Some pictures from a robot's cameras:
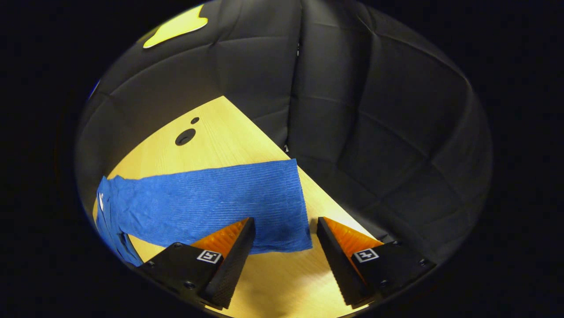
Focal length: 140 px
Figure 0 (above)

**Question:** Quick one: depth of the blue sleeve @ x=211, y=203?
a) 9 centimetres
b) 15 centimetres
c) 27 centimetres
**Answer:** b)

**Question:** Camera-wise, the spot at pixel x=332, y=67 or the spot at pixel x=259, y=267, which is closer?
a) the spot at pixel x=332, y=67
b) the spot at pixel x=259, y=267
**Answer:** b)

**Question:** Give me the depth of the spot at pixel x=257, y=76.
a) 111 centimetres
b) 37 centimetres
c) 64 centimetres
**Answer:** b)

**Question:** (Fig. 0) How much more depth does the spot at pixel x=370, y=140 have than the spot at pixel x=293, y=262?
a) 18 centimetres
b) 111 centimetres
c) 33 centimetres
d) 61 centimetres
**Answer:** c)

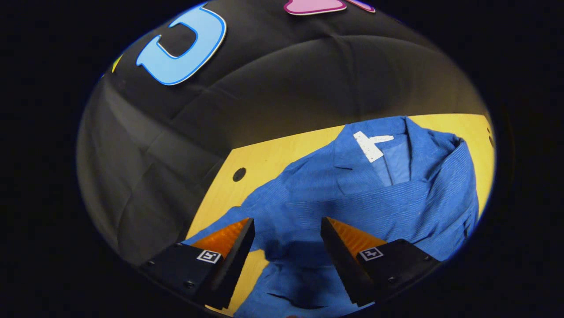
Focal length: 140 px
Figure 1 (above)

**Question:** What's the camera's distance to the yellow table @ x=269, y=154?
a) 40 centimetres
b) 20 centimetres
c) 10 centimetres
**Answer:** a)

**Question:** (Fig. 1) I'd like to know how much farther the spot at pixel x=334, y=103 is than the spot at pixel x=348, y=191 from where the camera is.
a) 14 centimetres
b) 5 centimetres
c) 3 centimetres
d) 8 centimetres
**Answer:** d)

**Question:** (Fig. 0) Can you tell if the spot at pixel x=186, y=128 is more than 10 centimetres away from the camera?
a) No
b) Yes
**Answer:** b)

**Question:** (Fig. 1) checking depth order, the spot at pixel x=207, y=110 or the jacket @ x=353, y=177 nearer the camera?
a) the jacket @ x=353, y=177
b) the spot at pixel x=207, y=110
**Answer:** a)

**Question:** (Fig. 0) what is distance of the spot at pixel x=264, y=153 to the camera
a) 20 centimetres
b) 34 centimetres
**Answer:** a)

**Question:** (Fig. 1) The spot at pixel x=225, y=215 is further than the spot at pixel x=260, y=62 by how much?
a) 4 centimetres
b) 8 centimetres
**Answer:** b)

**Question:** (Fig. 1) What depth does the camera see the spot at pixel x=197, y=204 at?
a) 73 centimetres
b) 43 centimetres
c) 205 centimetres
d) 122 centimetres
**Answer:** a)

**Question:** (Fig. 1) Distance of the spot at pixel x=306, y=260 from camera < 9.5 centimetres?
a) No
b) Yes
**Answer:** a)

